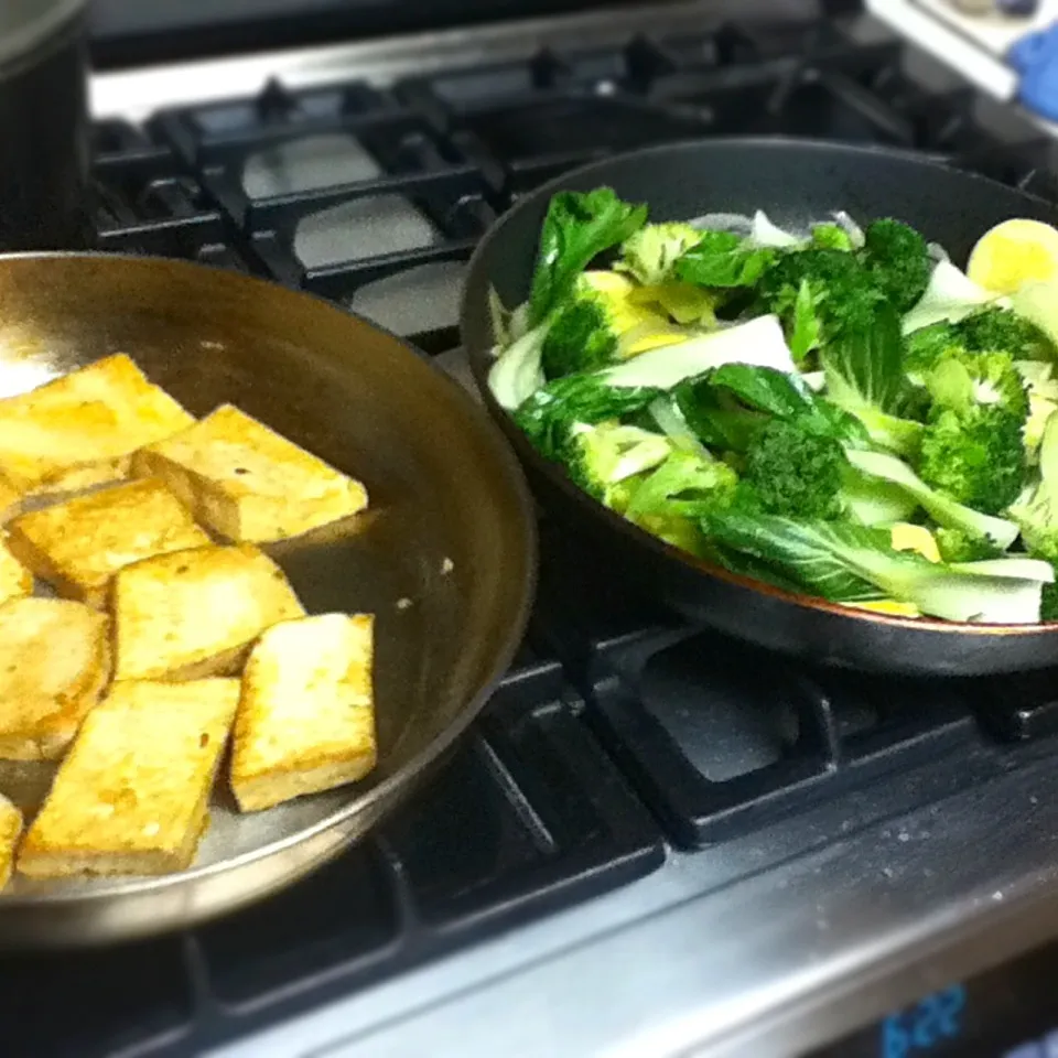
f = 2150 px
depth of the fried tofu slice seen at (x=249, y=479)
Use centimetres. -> 74.9
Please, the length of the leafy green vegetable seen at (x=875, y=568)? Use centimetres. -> 11.1
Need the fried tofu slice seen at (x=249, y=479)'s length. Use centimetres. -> 8.1
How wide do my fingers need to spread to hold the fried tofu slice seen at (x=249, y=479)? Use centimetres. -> 4.1
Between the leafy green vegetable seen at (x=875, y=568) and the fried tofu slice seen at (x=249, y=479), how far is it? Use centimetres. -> 21.8
